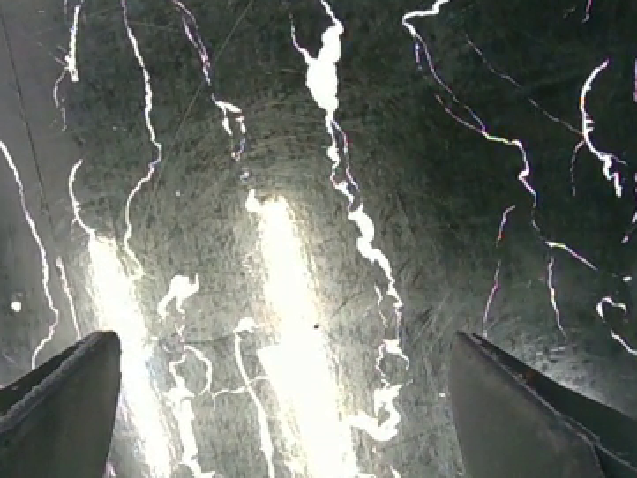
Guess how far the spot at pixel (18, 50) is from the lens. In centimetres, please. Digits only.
26.7

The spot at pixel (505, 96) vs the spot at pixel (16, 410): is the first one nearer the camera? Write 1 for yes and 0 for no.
0

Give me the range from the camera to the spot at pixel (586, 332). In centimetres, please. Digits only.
22.6

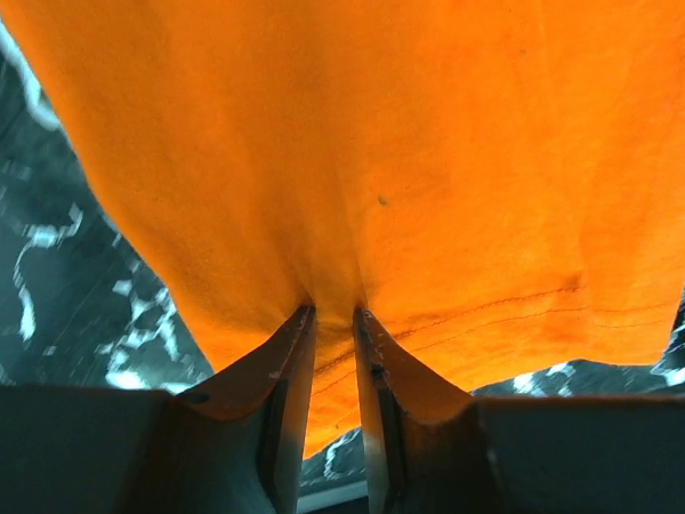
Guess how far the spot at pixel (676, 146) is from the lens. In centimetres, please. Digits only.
12.7

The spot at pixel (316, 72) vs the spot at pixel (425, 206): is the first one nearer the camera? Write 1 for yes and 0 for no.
1

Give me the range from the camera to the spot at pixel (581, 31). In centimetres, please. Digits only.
11.1

